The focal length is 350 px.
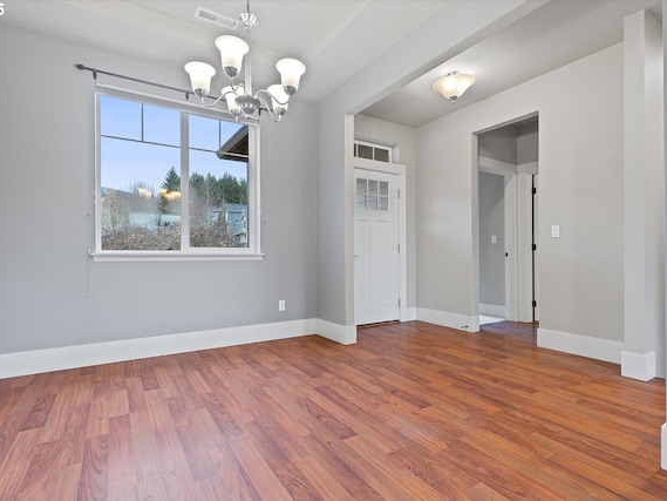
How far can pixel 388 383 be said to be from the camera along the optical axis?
2.61m

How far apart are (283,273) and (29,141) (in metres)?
2.49

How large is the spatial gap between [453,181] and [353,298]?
83.8 inches

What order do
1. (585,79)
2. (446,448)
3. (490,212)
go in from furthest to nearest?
1. (490,212)
2. (585,79)
3. (446,448)

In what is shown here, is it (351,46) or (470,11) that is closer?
(470,11)

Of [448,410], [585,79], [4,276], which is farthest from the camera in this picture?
[585,79]

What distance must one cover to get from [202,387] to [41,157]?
2.24 m

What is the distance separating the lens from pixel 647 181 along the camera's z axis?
2679mm

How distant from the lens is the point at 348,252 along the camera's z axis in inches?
151

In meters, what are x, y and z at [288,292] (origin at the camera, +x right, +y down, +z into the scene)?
(-0.52, 0.48, 4.04)

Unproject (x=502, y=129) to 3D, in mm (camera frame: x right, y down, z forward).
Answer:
(2354, -1689, 4981)

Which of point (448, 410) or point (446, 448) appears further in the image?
point (448, 410)

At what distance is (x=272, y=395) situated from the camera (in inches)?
93.1

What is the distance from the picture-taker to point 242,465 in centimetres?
158

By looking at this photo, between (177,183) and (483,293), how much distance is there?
15.8ft

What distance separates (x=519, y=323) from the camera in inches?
195

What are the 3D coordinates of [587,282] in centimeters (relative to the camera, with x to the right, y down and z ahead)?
(238, 30, 336)

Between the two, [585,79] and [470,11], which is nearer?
[470,11]

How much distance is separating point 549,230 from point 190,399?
3.63 metres

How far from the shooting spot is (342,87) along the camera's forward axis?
3774 mm

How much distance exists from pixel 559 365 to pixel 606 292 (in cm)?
82

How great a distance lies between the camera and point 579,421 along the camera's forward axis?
2004mm

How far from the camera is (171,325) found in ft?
10.9
